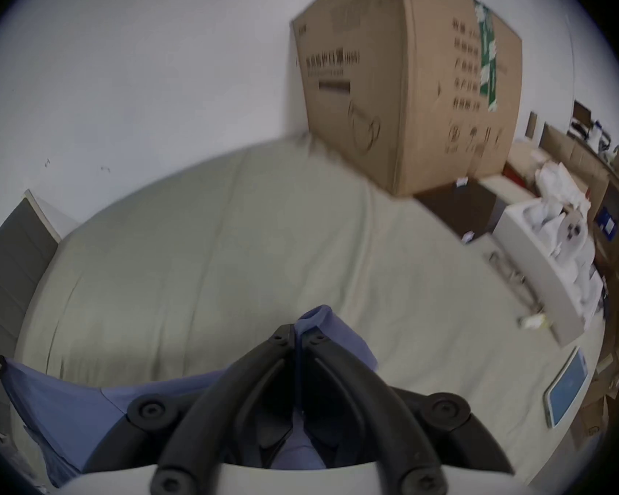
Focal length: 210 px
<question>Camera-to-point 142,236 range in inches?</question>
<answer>16.4 inches</answer>
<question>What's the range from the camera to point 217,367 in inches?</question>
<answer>8.4 inches</answer>
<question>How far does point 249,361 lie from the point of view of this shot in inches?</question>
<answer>2.8 inches</answer>
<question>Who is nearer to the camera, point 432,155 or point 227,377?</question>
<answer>Point 227,377</answer>
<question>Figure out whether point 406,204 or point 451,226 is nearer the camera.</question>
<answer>Point 451,226</answer>
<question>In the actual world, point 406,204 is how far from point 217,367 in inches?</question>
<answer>17.2 inches</answer>
